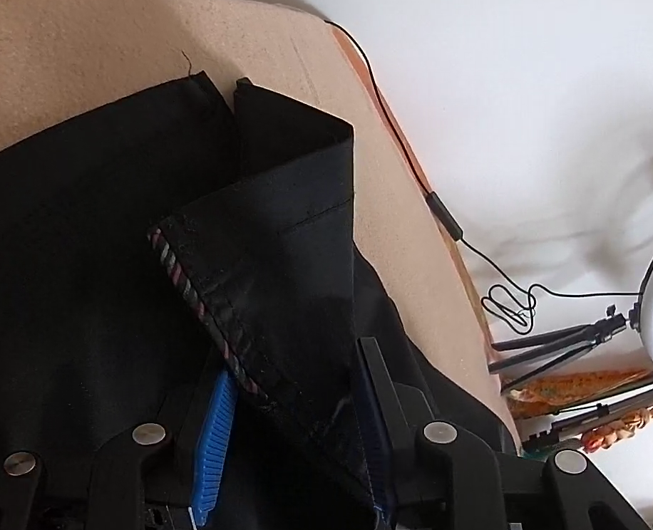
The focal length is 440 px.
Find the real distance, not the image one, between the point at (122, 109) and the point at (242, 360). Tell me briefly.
That's roughly 101 millimetres.
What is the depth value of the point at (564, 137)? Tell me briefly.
Somewhere near 498 millimetres.
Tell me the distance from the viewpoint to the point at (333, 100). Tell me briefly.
Roughly 345 millimetres from the viewpoint.
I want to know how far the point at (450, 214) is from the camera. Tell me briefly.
594 millimetres or so.
